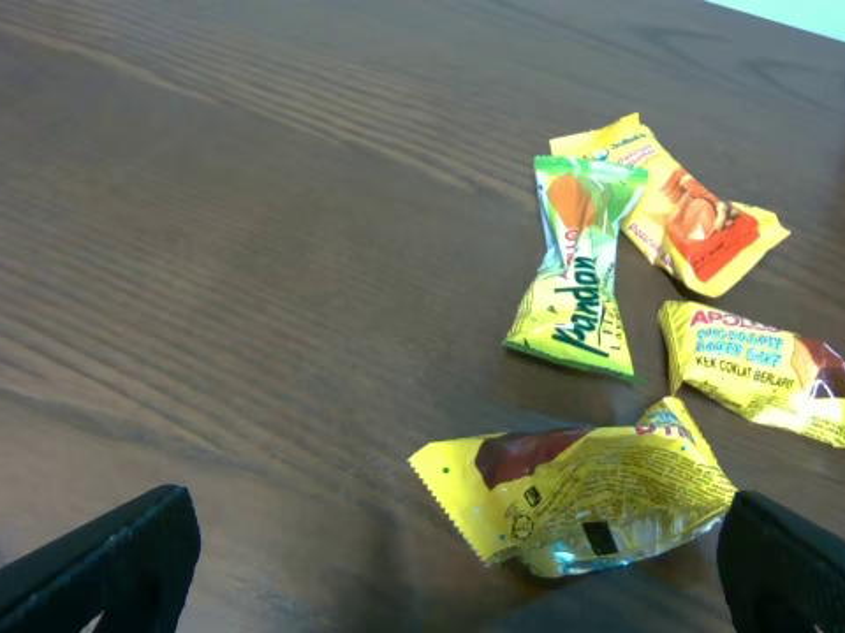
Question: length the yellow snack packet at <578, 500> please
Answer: 90 mm

